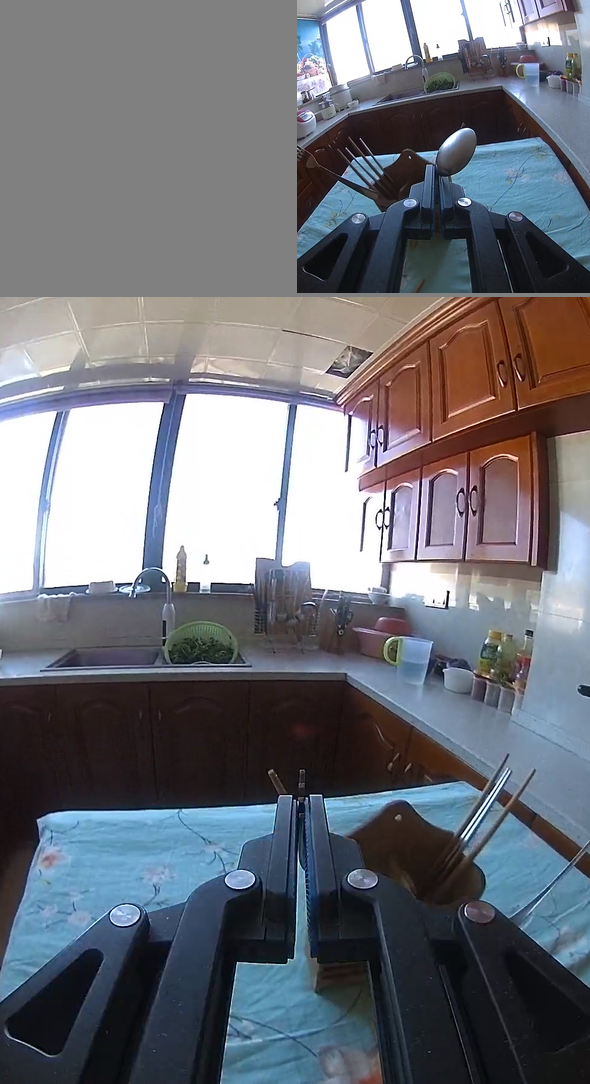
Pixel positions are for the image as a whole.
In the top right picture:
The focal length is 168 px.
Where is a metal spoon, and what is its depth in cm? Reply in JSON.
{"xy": [456, 152], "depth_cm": 10.2}
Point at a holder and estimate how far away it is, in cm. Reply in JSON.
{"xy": [401, 179], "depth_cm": 31.8}
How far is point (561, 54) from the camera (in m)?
0.953
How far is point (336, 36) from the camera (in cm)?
180.9
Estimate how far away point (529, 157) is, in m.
0.450
